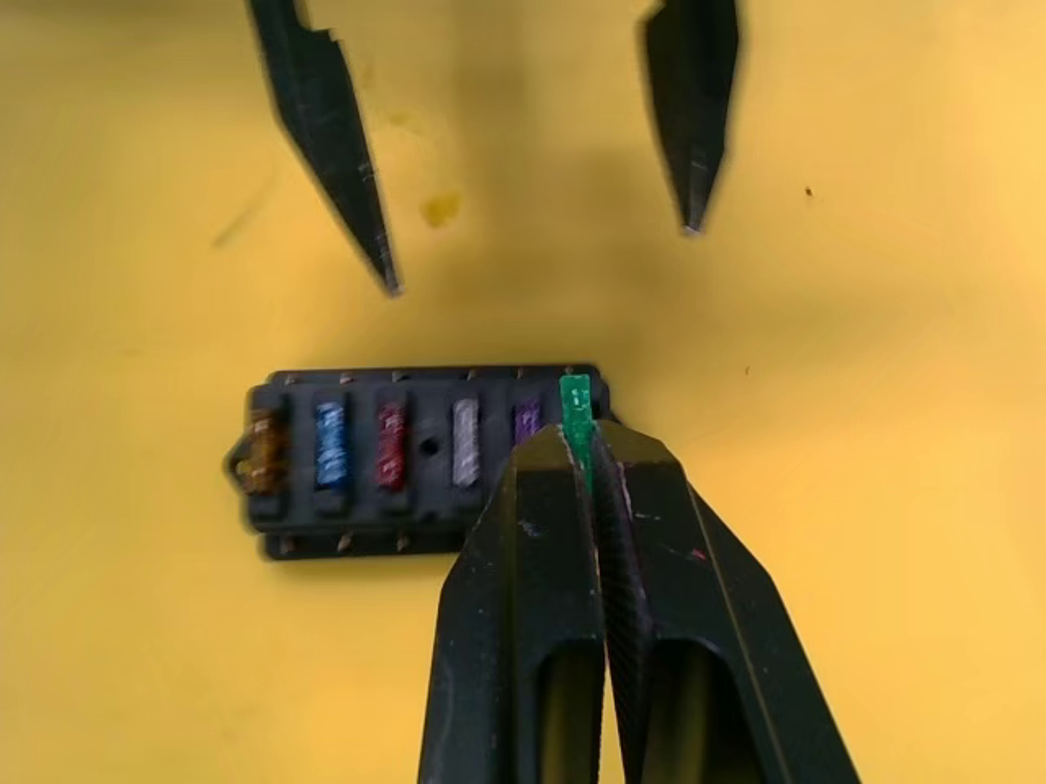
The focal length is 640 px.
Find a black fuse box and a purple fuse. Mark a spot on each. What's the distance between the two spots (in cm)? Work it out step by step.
Black fuse box: at (303, 518), depth ≈ 14.9 cm
Purple fuse: at (528, 412), depth ≈ 15.4 cm
Offset across the image ≈ 5.8 cm
Depth offset = 15.4 - 14.9 = 0.5 cm
Straight-line distance = √(offset across the image² + depth offset²) = √(5.8² + 0.5²) = 5.8 cm
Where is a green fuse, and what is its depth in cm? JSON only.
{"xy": [576, 387], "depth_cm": 10.5}
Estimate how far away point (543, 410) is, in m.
0.156
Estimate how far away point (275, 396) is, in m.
0.154
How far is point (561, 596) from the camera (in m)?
0.061
